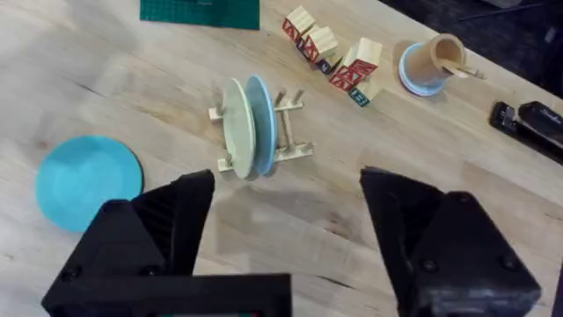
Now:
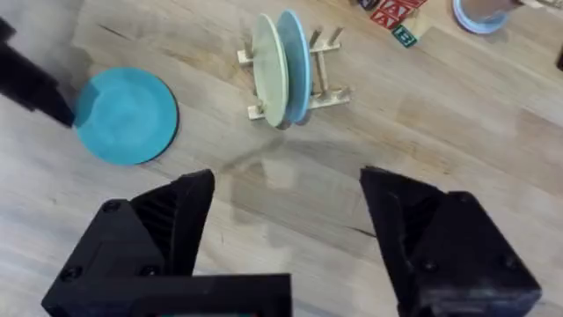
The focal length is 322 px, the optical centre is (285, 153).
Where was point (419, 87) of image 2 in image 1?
[374, 141]
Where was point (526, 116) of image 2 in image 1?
[469, 167]
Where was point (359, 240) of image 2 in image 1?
[326, 289]
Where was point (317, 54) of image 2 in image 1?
[282, 111]
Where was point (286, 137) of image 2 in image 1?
[253, 188]
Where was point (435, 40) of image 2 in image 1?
[386, 101]
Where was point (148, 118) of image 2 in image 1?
[118, 171]
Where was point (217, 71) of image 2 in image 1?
[189, 127]
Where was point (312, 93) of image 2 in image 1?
[278, 147]
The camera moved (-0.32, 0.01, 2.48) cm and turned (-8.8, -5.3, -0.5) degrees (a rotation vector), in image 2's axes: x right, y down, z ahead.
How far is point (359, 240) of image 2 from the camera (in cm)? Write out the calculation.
Match in image 1: (326, 289)
Lens distortion: small
Corrected for the turn = (326, 289) rotated by (8.8, 5.3, 0.5) degrees = (353, 236)
Parallax in x = 353 - 359 = -6 px, too small to triangulate
Depth by eye ≈ 41.7 cm
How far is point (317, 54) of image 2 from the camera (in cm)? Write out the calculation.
Match in image 1: (282, 111)
Lens distortion: small
Corrected for the turn = (282, 111) rotated by (8.8, 5.3, 0.5) degrees = (313, 59)
Parallax in y = 59 - 54 = 5 px, too small to triangulate
Depth by eye ≈ 39.9 cm
